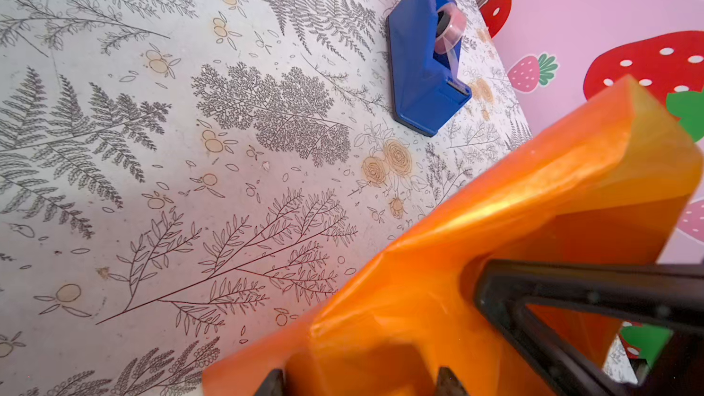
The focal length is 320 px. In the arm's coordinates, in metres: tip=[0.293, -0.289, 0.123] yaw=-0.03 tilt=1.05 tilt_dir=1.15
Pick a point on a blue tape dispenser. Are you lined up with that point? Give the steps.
Blue tape dispenser: pixel (426, 22)
Spot straight below the gripper: (358, 387)
Gap right in the image ~ 0.125 m
Gap up in the image ~ 0.316 m
Image right, in the arm's axes = (cos(yaw), sin(yaw)) = (cos(-0.03), sin(-0.03)) = (1.000, -0.030)
Image up, in the arm's axes = (-sin(yaw), cos(yaw)) = (0.030, 1.000)
Move = gap right * image right + gap up * image up = 0.125 * (1.000, -0.030) + 0.316 * (0.030, 1.000) = (0.134, 0.312) m
Target = tip + move = (0.293, -0.289) + (0.134, 0.312) = (0.427, 0.023) m
Length of the move = sqrt(0.134**2 + 0.312**2) = 0.340 m
Lined up (within 0.02 m)? 0.340 >= 0.02, so no
